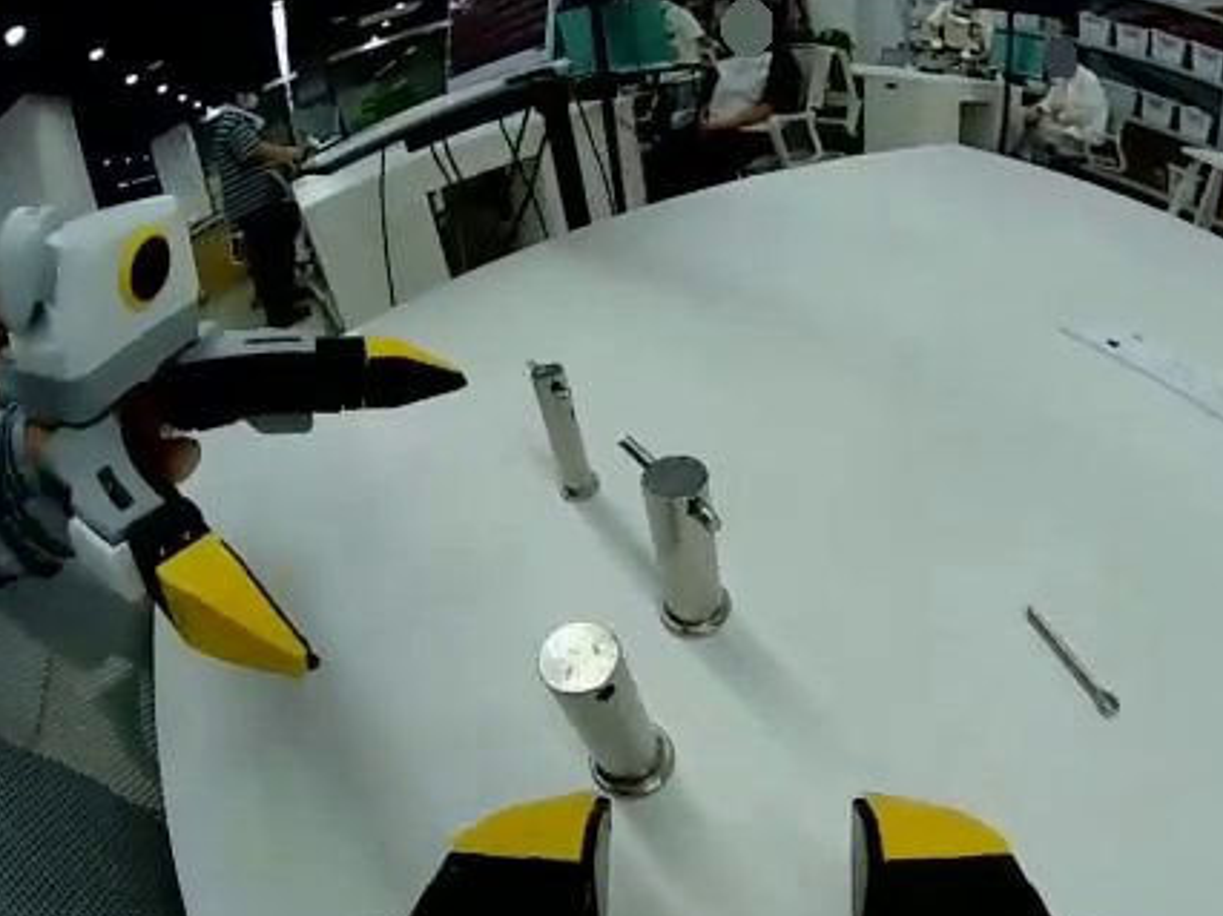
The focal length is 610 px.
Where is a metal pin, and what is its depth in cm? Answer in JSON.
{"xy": [587, 676], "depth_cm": 13.1}
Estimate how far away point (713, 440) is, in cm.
28.8
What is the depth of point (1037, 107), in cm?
270.5
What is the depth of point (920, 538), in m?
0.233
